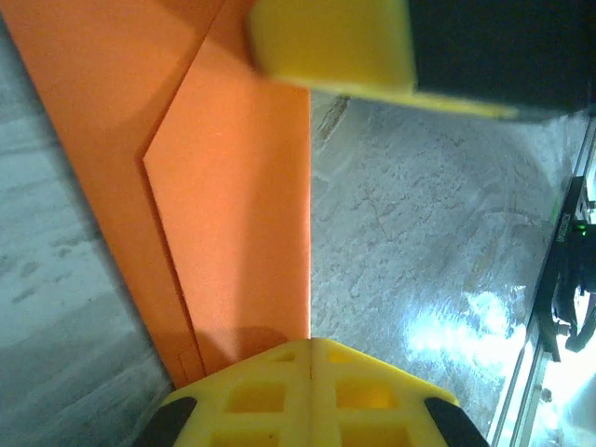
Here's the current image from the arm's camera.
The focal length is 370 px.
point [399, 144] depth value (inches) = 5.4
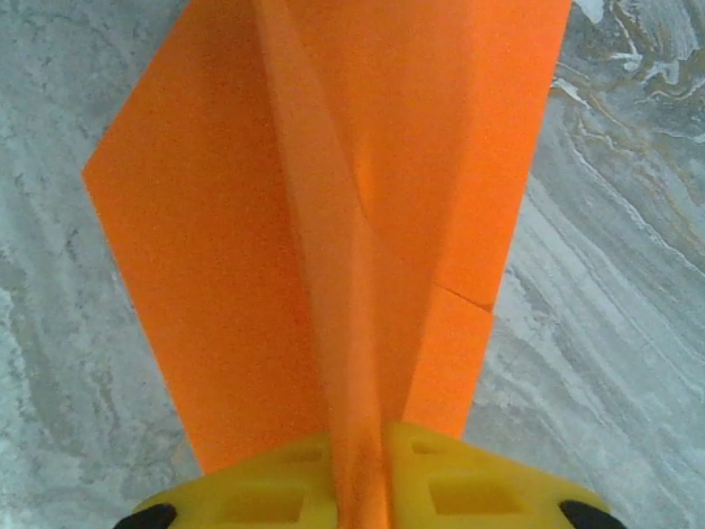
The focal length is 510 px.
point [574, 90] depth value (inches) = 5.4
